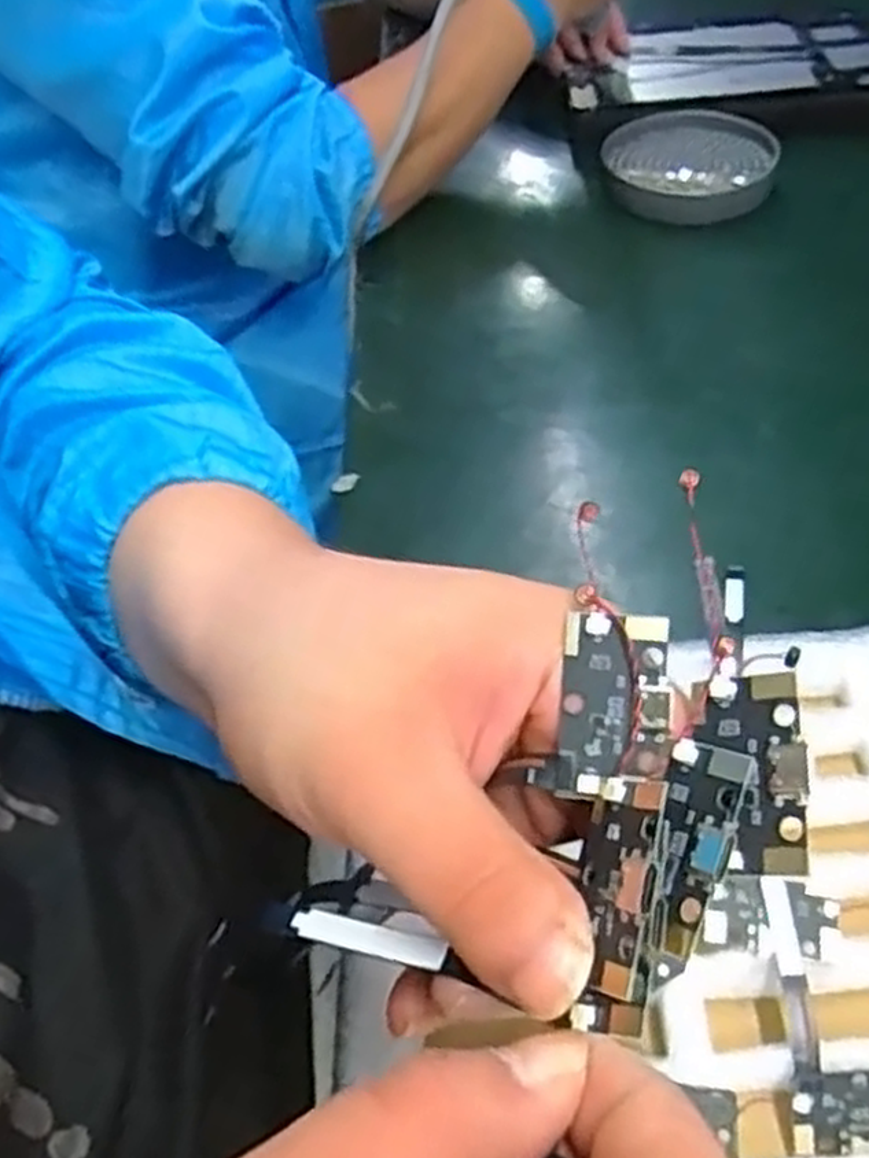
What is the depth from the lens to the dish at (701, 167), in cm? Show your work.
Edge pixels: (598, 158), (780, 158)
Actual span across the view ~ 12.6 cm
Span in pixels = 780 - 598 = 182 px
Focal length ~ 1000 px
Distance = focal length * actual span / span in pixels = 1000 * 12.6 / 182 = 69.2 cm
